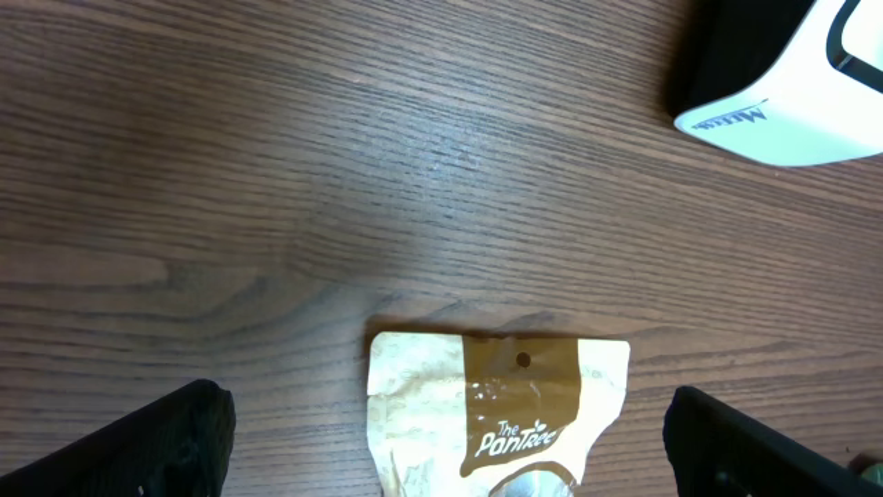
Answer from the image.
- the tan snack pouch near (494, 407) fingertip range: 12.0 centimetres
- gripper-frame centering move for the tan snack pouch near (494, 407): 2.4 centimetres to the right and 8.4 centimetres down
